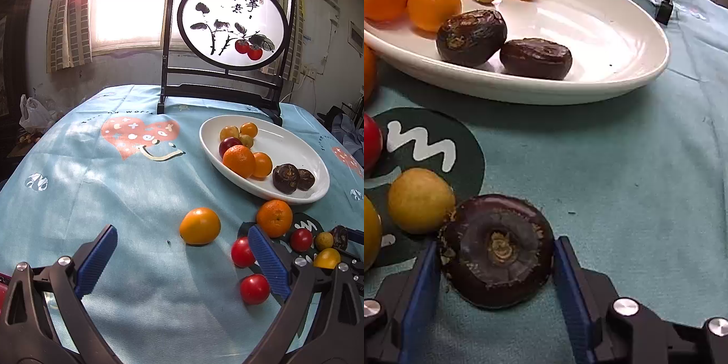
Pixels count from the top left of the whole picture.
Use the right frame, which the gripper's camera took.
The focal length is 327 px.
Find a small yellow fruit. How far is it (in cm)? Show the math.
Location: (421, 200)
Opposite edges: (396, 225), (441, 177)
Apparent size = √((441 - 396)² + (225 - 177)²) = 66 px
Physical size ≈ 2.6 cm
Distance from the camera = focal length · physical size / apparent size = 327 · 2.6 / 66 = 12.9 cm
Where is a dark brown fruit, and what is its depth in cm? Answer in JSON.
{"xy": [498, 255], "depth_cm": 11.3}
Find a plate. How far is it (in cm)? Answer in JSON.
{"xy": [609, 82], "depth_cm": 15.6}
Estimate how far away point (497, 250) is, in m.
0.114
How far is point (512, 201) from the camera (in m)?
0.125
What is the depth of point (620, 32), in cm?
26.6
